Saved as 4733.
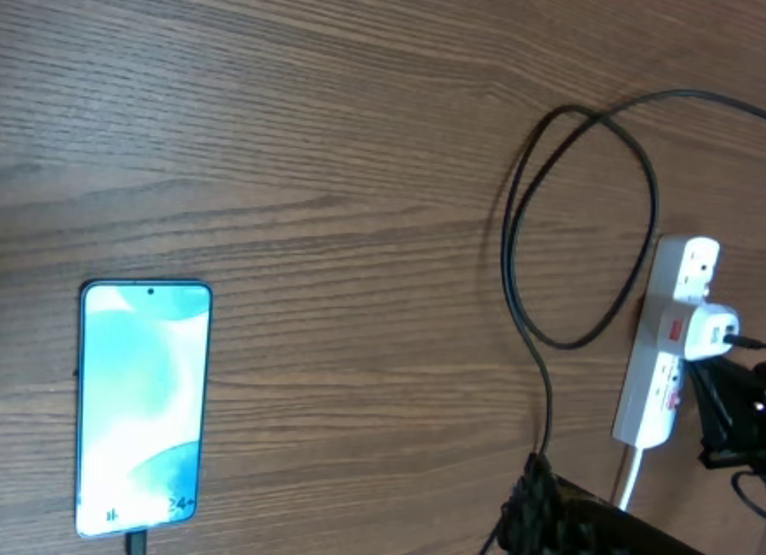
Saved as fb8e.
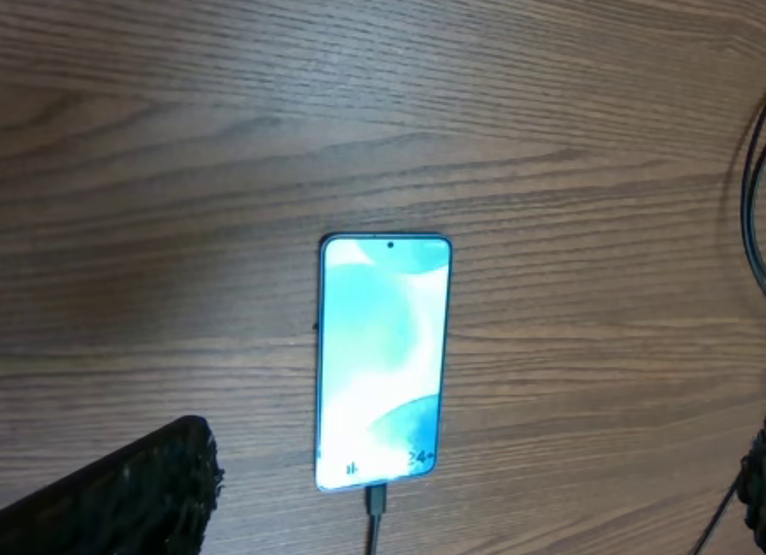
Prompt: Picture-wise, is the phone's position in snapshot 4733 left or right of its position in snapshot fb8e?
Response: Left

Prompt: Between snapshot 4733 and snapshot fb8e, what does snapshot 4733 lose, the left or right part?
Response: Left

